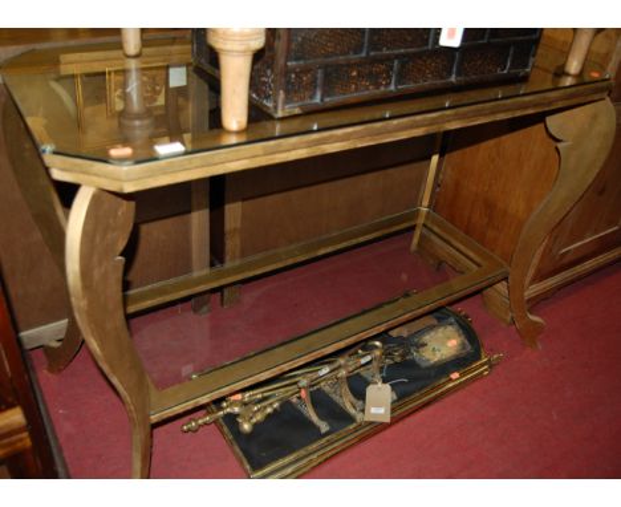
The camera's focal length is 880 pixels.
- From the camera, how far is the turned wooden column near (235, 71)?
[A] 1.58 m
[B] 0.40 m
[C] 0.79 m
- A
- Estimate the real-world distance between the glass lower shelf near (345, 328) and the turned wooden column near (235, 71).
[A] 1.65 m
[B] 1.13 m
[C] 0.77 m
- C
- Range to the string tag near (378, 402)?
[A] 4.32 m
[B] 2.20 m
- B
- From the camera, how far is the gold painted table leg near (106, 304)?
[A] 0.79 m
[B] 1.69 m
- B
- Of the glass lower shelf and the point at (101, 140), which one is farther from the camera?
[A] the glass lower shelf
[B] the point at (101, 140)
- A
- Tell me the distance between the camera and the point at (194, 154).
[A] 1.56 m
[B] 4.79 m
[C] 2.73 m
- A
